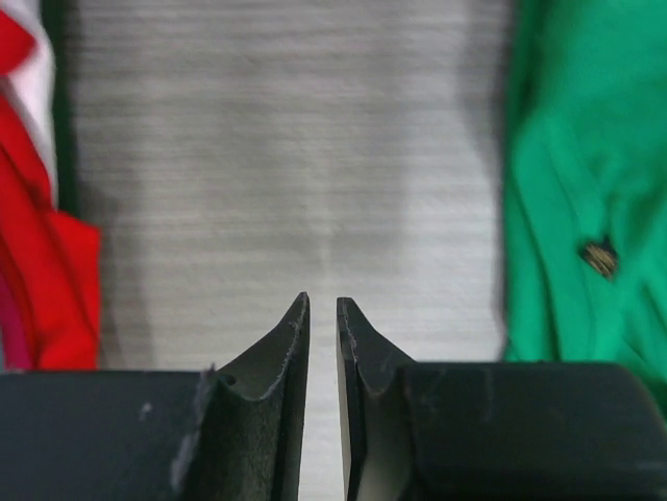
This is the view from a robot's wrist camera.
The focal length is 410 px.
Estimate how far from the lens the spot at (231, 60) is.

14.1cm or so.

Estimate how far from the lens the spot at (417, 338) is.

18.6cm or so.

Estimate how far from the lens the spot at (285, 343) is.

9.6cm or so.

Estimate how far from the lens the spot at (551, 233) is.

15.2cm or so.

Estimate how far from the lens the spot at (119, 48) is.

13.9cm or so.

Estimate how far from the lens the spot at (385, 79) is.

14.3cm or so.

